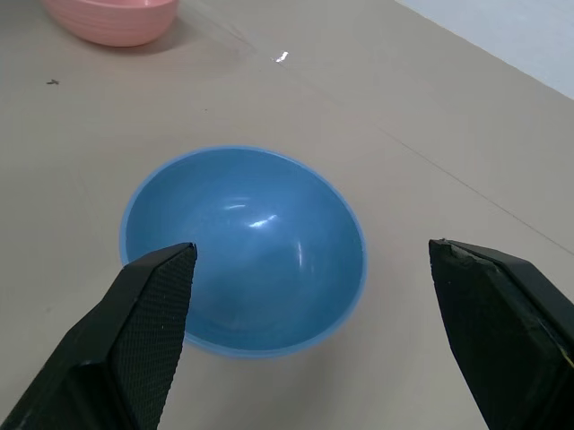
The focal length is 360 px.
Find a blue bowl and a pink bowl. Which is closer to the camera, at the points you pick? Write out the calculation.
Blue bowl: pixel (280, 273), depth ~ 22.6 cm
Pink bowl: pixel (112, 22), depth ~ 29.0 cm
Depths: 22.6 < 29.0
Answer: blue bowl
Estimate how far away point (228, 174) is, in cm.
22.7
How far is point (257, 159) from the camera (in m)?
0.229
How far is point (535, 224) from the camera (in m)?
0.362
